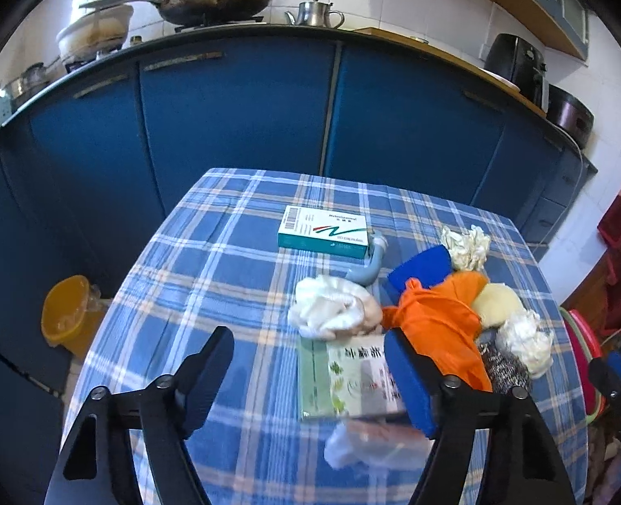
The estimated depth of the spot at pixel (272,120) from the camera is 44.0 centimetres.
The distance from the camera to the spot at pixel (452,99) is 41.7 centimetres.
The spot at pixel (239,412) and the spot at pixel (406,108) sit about 56.4 centimetres from each other.
